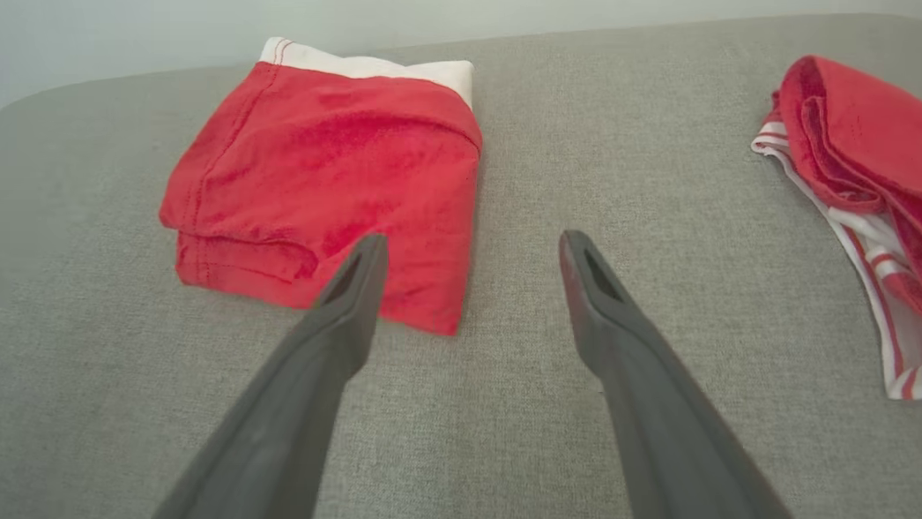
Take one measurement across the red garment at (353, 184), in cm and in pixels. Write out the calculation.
Physical size ≈ 16.6 cm
Opposite edges: (178, 163), (474, 200)
Apparent size = √((474 - 178)² + (200 - 163)²) = 298 px
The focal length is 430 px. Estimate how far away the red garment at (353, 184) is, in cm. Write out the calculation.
Depth = focal length · physical size / apparent size = 430 · 16.6 / 298 = 24.0 cm
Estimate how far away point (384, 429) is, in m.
0.193
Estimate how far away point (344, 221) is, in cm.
21.1
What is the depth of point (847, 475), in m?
0.161
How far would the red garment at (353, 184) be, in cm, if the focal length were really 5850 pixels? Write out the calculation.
Depth = focal length · physical size / apparent size = 5850 · 16.6 / 298 = 325.9 cm
